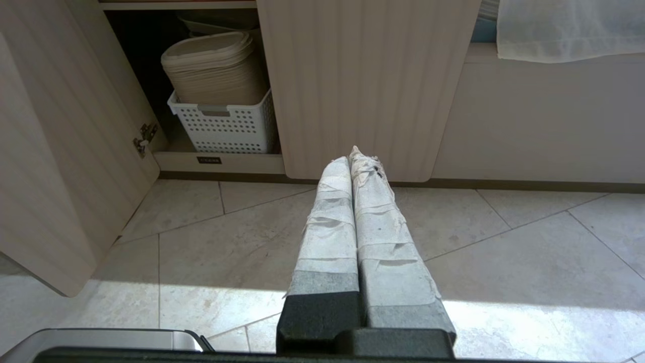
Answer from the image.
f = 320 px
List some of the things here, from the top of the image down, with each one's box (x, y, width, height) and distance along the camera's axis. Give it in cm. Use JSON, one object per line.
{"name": "white curtain", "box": [497, 0, 148, 63], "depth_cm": 63.3}
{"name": "wooden cabinet", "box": [0, 0, 283, 296], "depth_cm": 70.3}
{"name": "white plastic basket", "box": [167, 90, 110, 64], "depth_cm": 87.4}

